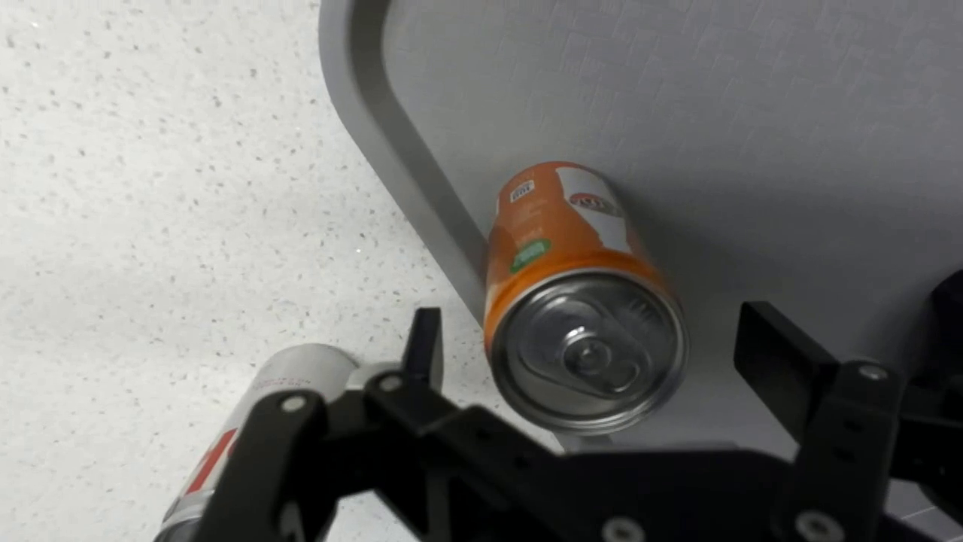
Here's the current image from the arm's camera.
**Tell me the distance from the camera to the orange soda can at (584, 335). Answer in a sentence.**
The camera sees the orange soda can at (584, 335) at a depth of 14.7 cm.

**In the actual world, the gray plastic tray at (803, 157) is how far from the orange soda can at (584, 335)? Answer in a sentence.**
The gray plastic tray at (803, 157) and the orange soda can at (584, 335) are 14.9 cm apart.

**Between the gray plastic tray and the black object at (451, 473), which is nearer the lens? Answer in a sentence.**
Of the black object at (451, 473) and the gray plastic tray, the lower depth value goes to the black object.

